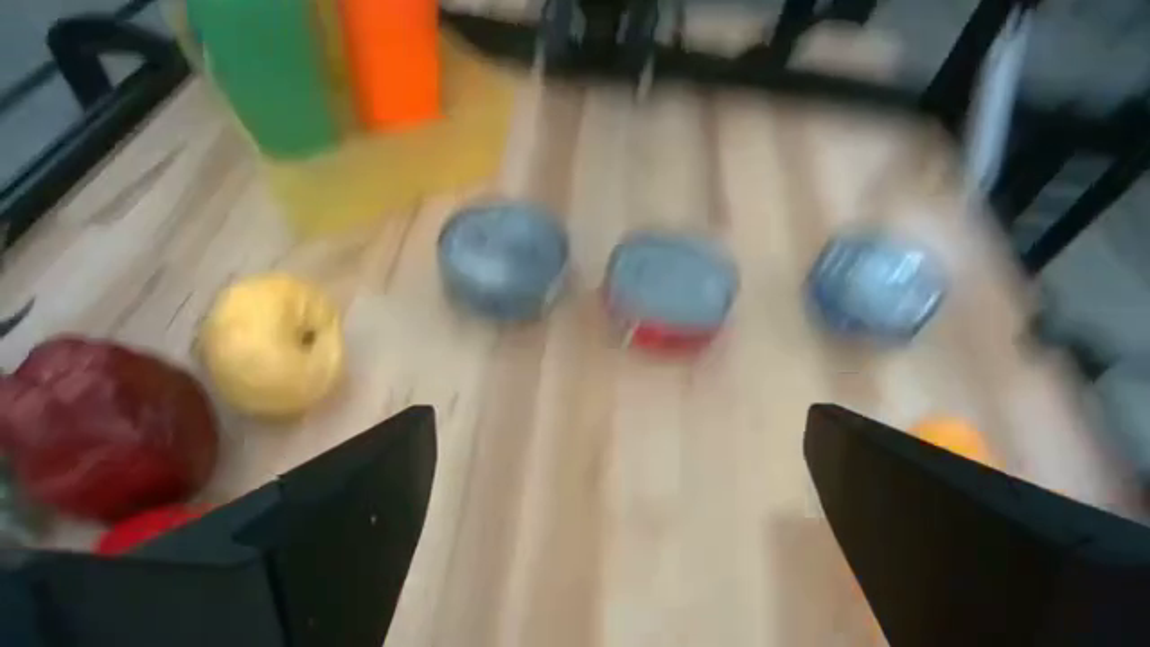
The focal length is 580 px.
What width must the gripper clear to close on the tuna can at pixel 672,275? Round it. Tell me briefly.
My estimate is 0.09 m.
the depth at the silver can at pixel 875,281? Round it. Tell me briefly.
Estimated at 0.40 m.
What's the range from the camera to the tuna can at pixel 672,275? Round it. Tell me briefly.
It's roughly 0.39 m from the lens.
